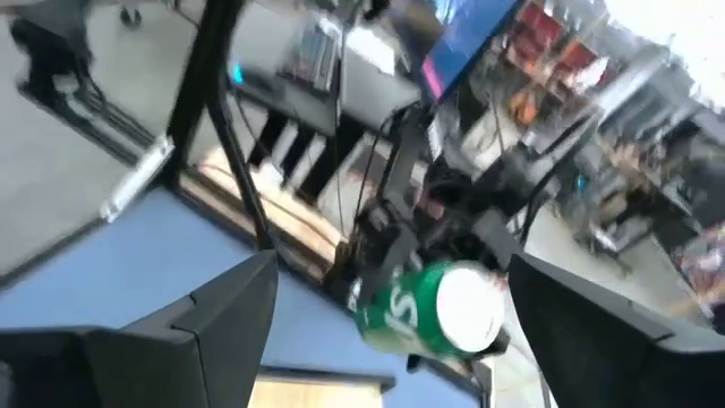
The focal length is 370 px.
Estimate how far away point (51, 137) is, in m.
1.488
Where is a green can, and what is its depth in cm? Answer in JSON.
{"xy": [432, 316], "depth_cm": 25.4}
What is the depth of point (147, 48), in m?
2.192
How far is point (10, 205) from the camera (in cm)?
124.0
